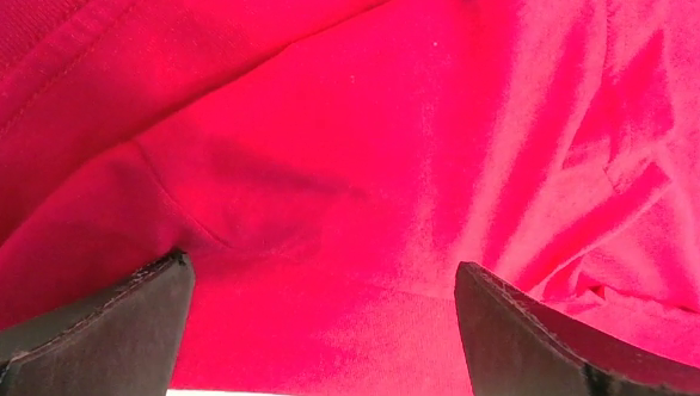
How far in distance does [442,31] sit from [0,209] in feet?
0.406

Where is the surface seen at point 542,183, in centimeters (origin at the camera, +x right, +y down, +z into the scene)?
(7.2, -0.6, 19.6)

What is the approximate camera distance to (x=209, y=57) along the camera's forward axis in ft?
0.414

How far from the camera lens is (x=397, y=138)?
6.14 inches

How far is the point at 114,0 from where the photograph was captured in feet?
0.363

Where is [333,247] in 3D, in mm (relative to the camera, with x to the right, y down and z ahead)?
(-5, 16, 163)

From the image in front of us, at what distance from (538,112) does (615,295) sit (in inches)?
5.49

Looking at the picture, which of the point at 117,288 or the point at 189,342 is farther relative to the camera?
the point at 189,342

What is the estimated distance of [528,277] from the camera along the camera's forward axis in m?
0.228

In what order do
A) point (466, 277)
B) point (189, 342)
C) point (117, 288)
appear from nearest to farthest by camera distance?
point (117, 288), point (466, 277), point (189, 342)

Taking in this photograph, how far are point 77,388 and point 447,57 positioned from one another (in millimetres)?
124

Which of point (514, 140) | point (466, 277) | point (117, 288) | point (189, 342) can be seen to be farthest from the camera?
point (514, 140)

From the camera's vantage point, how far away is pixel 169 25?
0.119m

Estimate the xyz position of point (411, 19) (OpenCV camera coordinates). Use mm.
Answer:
(17, -49, 142)

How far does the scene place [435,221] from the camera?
0.583ft

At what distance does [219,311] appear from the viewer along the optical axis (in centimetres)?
16.0

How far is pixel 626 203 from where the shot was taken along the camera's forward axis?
23.3 centimetres

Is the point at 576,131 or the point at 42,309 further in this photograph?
the point at 576,131

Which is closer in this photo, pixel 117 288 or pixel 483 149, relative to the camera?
pixel 117 288

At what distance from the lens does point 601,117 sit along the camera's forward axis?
0.203m

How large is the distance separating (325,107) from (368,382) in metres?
0.117

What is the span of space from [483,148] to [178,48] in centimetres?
10.0

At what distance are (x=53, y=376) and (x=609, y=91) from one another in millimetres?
199
